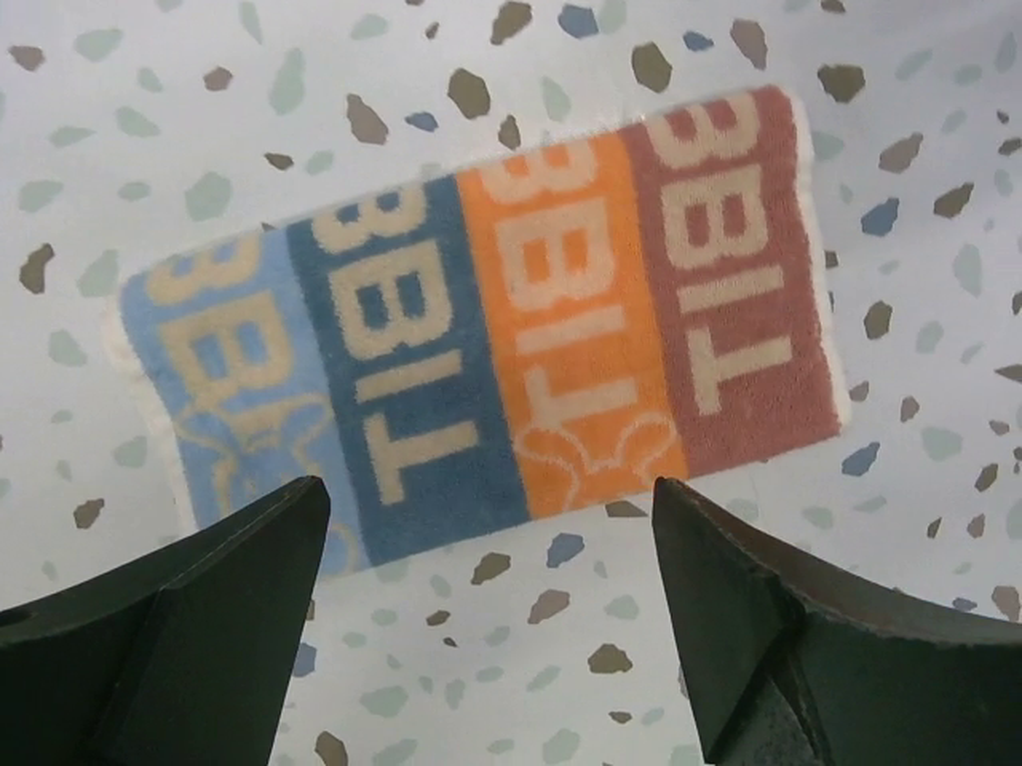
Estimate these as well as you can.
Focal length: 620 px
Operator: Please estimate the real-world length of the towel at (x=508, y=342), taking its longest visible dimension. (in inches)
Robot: Around 10.6 inches long.
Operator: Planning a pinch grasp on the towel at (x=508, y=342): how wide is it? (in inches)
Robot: Around 5.1 inches, I'd say.
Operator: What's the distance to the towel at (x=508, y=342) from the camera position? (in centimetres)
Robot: Looks like 23.0 centimetres.
